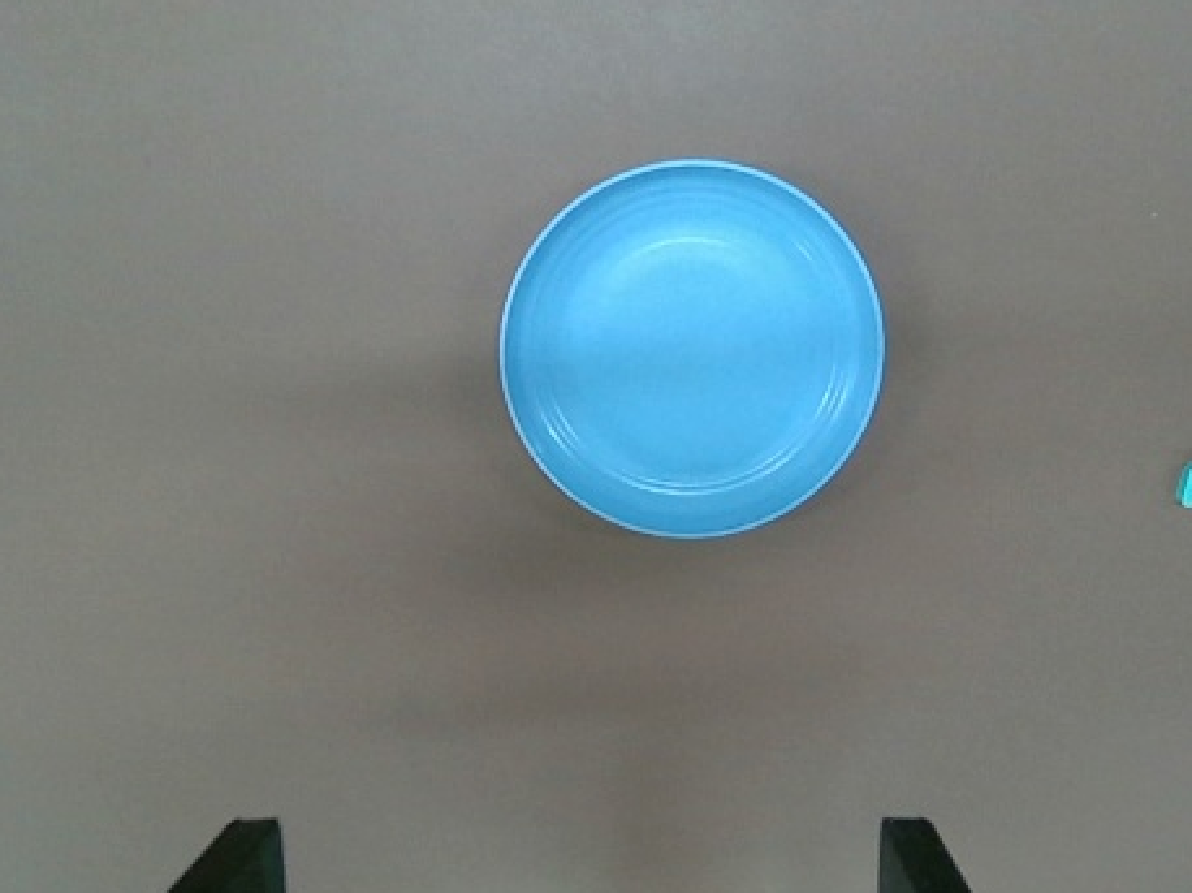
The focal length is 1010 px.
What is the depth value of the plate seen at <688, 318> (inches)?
21.0 in
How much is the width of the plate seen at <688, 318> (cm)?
19.7 cm
